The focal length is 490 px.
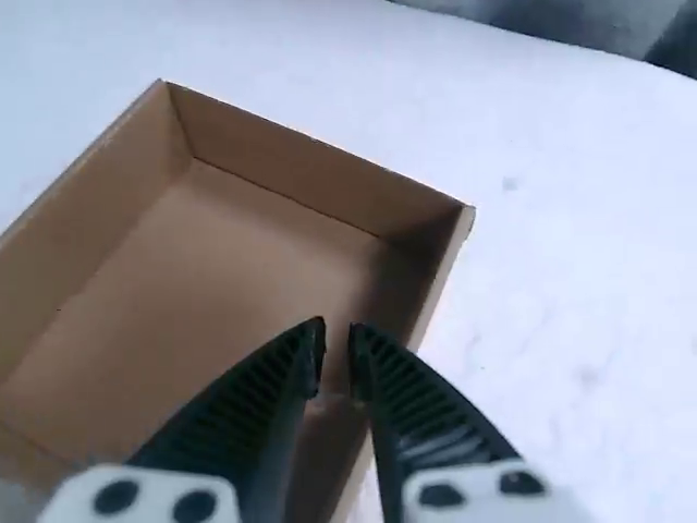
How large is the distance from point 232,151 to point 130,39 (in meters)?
0.148

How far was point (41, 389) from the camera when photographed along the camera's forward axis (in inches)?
8.85

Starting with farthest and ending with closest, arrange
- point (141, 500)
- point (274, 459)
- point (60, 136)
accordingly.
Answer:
point (60, 136) → point (274, 459) → point (141, 500)

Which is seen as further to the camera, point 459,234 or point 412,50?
point 412,50

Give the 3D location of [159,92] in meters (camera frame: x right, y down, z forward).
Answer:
(-0.102, -0.086, 0.250)

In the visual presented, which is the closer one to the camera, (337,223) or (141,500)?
(141,500)

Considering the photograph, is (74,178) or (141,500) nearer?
(141,500)

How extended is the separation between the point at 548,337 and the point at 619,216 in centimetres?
10.2

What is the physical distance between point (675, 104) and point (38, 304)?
423 mm

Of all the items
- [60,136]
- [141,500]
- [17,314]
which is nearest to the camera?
[141,500]

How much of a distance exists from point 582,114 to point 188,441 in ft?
1.129

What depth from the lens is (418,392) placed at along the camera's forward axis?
104mm

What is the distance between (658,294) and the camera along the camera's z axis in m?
0.277

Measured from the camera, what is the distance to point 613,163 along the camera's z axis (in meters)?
0.325

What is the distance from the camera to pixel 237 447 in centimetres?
8.8

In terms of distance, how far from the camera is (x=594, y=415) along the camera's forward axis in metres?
0.239

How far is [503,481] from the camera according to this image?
0.078m

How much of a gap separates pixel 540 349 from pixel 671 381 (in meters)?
0.068

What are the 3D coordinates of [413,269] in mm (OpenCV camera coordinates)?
(29, 4, 266)

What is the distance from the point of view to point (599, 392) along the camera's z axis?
0.245 m

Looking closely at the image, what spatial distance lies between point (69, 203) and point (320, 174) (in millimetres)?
117

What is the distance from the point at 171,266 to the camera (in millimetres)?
257

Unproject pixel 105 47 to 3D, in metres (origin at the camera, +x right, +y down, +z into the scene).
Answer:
(-0.175, -0.147, 0.337)
